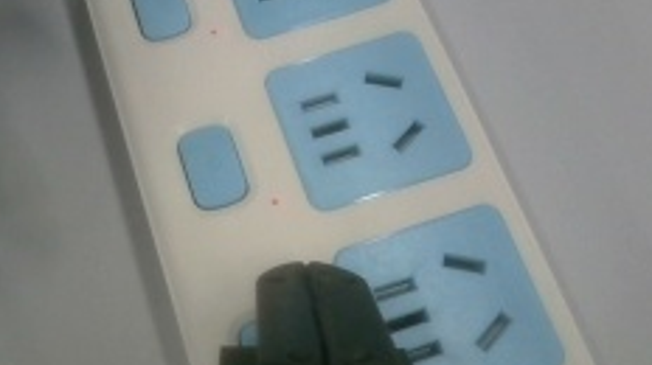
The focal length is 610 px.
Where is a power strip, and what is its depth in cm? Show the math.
Pixel: (313, 155)
Endpoints: (157, 243), (490, 149)
Size in the image = √((490 - 157)² + (243 - 149)²) = 346 px
Real size ≈ 7.0 cm
Depth = focal length · real size / size in the image = 610 · 7.0 / 346 = 12.3 cm
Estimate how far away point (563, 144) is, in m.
0.155
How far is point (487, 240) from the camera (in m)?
0.118
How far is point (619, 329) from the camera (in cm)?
14.3
